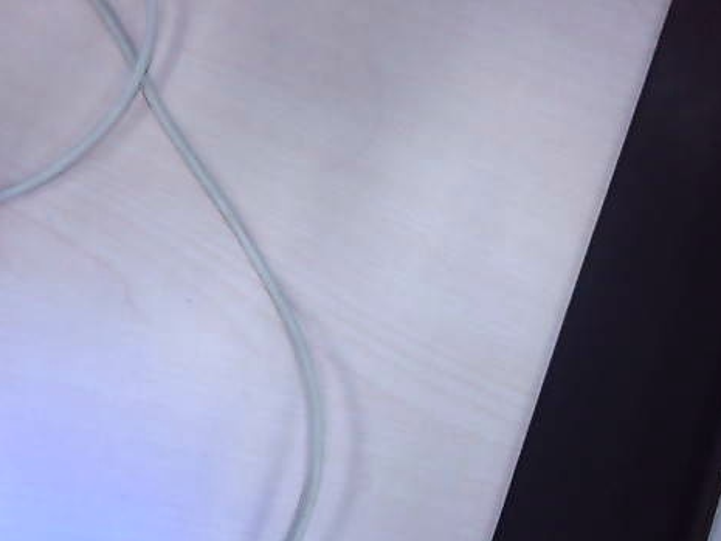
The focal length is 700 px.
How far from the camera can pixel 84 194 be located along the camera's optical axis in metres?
0.24

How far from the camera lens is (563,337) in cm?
24.4

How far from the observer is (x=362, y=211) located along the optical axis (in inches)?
9.75

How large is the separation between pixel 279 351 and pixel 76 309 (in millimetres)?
70

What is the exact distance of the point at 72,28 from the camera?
0.25 m

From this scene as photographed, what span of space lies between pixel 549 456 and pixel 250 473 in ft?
0.33

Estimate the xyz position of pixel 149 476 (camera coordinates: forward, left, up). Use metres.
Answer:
(0.235, 0.071, -0.069)

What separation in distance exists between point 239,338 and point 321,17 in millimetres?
117

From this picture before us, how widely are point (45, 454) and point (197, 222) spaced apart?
9.3cm

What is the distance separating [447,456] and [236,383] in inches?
3.01

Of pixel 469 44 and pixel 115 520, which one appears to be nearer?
pixel 115 520

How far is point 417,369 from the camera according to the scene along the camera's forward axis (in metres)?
0.24

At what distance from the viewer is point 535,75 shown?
255 mm

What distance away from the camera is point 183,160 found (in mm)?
246

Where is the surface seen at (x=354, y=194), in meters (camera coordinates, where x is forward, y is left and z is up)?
(0.248, 0.002, 0.027)

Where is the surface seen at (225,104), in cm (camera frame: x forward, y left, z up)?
(24.9, 4.7, 5.8)

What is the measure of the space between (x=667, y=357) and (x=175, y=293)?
170mm

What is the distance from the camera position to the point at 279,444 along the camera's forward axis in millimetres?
238

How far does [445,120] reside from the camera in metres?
0.25
